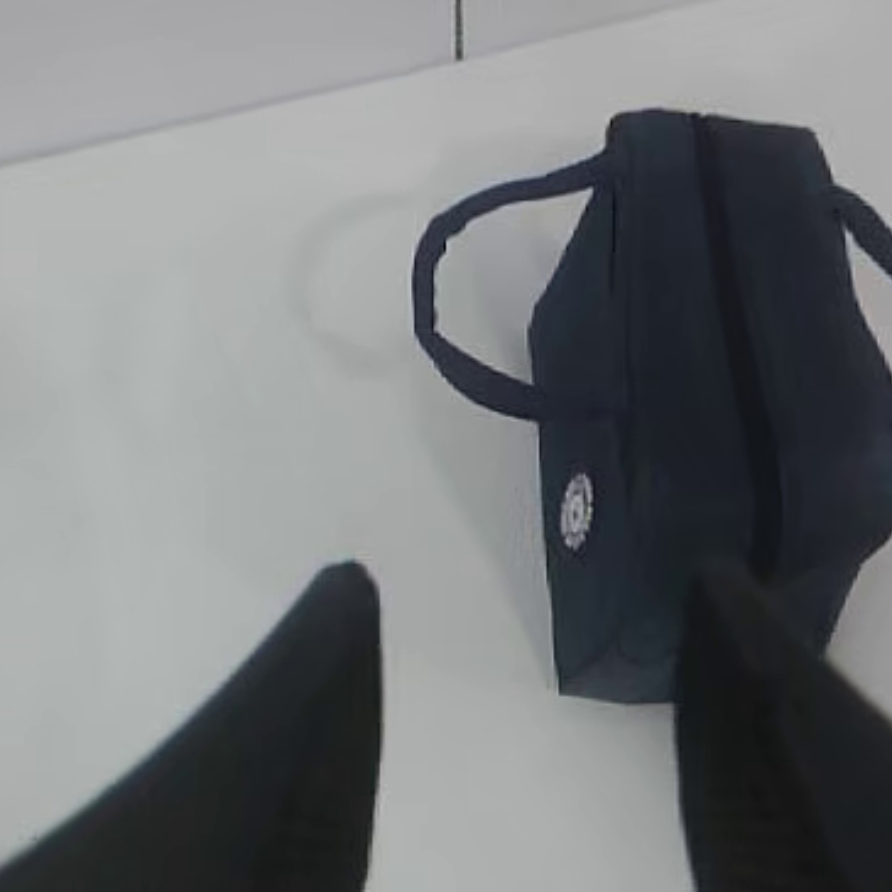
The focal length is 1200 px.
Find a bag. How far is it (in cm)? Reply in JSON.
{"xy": [716, 398], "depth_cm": 46.9}
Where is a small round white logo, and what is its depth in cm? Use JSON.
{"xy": [579, 508], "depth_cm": 53.6}
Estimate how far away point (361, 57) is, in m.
0.79
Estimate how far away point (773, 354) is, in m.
0.48
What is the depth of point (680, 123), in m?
0.55
